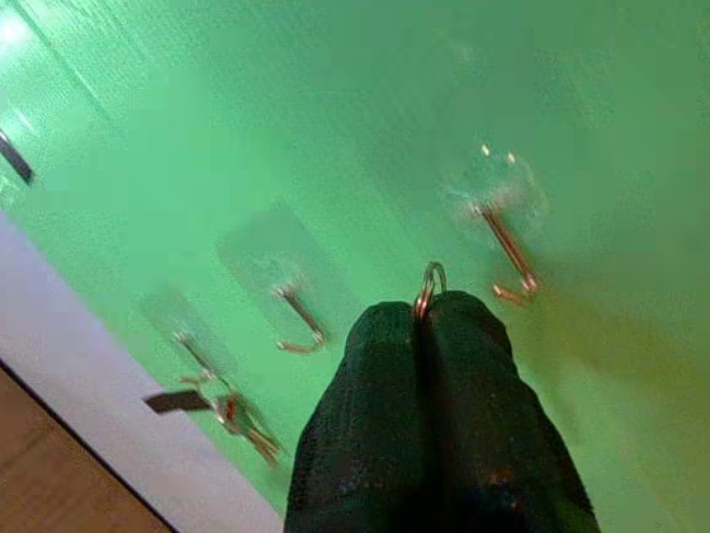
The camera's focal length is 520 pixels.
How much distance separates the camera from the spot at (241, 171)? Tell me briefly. 157 millimetres or so.
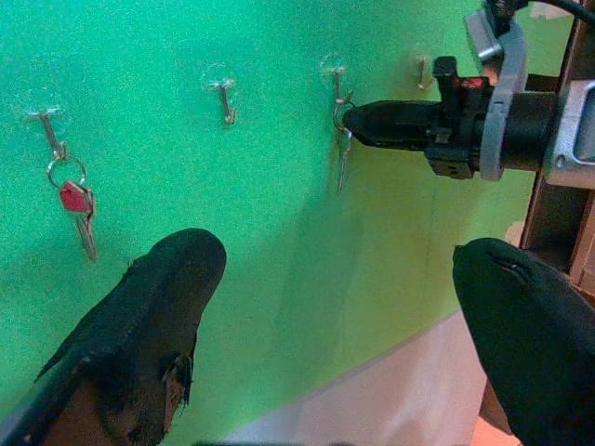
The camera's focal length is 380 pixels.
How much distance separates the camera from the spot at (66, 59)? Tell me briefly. 180 millimetres or so.
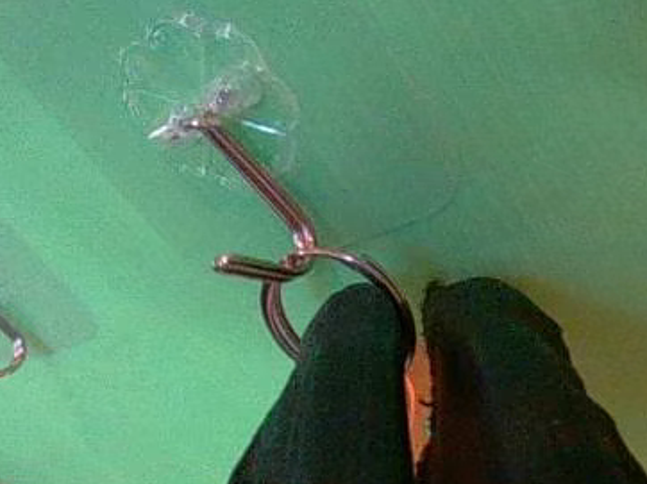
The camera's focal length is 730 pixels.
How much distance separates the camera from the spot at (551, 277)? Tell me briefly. 94 millimetres or so.
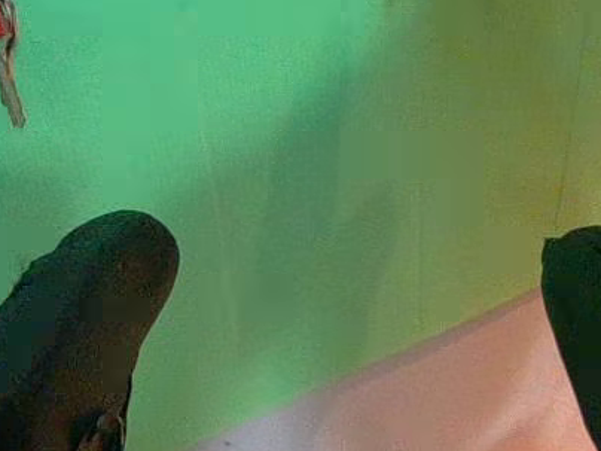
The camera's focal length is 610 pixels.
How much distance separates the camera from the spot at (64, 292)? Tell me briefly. 73 millimetres or so.
